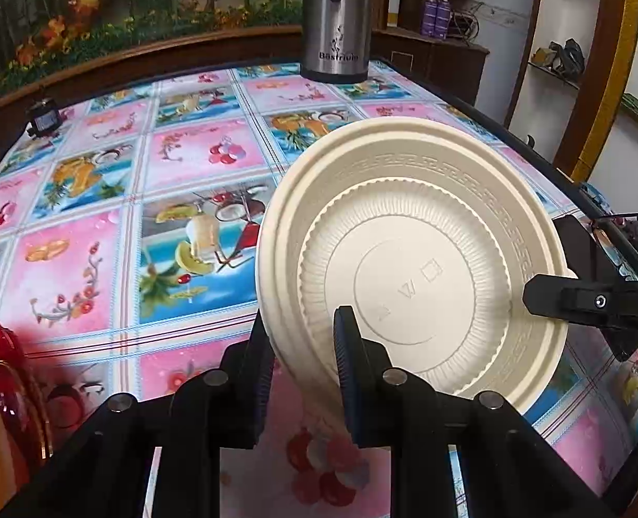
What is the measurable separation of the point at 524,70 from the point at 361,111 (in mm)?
1031

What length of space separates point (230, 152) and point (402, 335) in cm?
25.9

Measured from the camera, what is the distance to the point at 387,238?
0.561 ft

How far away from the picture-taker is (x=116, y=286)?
0.196 meters

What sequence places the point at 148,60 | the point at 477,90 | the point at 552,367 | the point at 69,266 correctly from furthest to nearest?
the point at 477,90
the point at 148,60
the point at 69,266
the point at 552,367

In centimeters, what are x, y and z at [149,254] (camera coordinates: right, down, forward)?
(-12.7, -0.2, 21.8)

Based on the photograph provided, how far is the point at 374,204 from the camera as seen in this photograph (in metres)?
0.172

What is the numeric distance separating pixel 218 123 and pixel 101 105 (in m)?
0.284

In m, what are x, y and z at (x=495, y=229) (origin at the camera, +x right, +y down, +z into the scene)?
(0.104, -0.016, 0.167)

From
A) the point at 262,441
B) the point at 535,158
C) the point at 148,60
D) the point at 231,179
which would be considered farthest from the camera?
the point at 148,60

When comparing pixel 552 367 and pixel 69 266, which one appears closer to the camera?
pixel 552 367

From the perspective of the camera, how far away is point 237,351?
0.092 meters

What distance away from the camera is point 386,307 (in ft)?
0.533

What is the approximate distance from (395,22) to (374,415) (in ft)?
5.579

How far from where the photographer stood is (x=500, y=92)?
1270mm

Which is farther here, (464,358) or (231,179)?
(231,179)

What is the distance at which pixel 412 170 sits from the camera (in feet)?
0.554

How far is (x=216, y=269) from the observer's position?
21.5 cm

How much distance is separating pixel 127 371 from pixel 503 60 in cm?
177.3

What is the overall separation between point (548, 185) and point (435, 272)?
0.965ft

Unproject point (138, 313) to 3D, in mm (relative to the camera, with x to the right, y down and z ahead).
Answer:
(-117, 38, 185)

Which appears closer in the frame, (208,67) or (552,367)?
(552,367)

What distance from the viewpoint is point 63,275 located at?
0.640 feet
